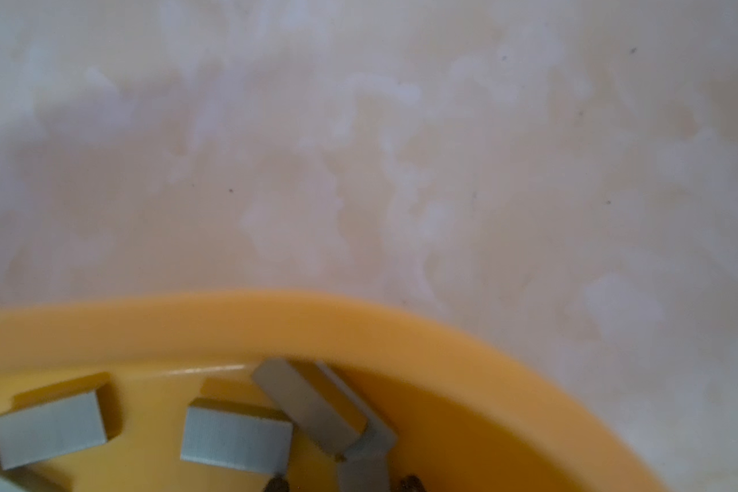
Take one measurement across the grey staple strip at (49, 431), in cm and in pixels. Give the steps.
Physical size: about 1.2 cm
Opposite edges: (42, 404), (56, 456)
Size in pixels = sqrt((56 - 42)^2 + (456 - 404)^2) = 54 px
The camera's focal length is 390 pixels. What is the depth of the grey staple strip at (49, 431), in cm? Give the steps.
Distance = focal length * physical size / size in pixels = 390 * 1.2 / 54 = 8.7 cm
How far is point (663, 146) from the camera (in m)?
0.099
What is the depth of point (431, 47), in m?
0.100
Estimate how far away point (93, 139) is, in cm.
10.3
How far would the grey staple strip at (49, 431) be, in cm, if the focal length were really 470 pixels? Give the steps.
Distance = focal length * physical size / size in pixels = 470 * 1.2 / 54 = 10.4 cm
